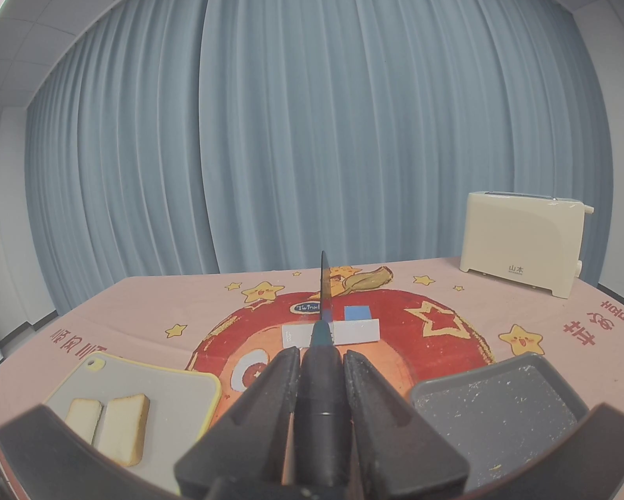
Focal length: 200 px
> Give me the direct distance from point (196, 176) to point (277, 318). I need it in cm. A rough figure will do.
About 91 centimeters.
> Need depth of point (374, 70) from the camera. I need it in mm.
About 682 millimeters.
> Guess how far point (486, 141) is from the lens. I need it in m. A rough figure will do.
About 0.71 meters.
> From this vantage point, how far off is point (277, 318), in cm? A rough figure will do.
About 30 centimeters.
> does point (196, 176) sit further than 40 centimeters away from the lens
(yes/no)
Yes.
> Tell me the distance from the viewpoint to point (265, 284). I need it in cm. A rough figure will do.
About 42 centimeters.
